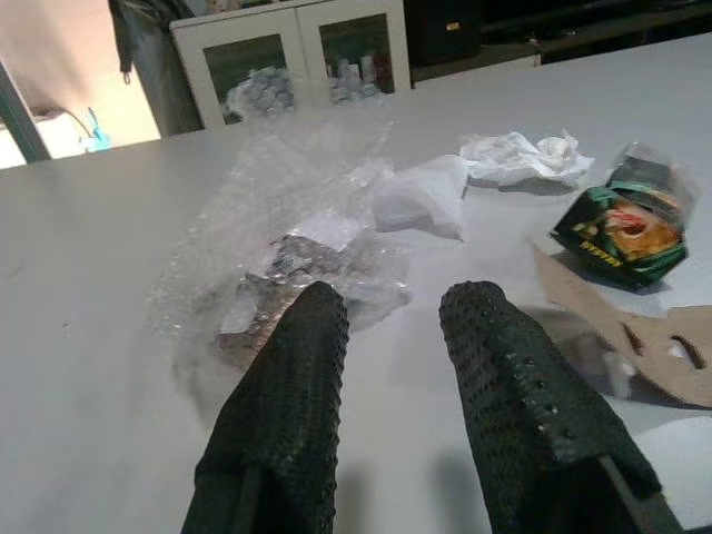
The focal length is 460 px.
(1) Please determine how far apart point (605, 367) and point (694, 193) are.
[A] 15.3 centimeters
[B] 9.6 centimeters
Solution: A
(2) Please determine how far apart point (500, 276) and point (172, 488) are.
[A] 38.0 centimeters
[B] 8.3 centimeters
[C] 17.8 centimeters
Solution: C
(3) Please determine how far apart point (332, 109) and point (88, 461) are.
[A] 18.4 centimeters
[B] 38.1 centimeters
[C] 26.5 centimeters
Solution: A
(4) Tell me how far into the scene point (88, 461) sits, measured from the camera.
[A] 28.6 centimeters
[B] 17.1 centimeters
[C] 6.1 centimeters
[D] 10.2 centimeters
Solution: B
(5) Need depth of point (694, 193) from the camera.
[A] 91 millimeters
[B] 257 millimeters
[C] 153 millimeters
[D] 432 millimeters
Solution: B
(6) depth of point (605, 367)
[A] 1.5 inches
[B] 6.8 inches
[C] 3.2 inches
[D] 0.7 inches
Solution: B
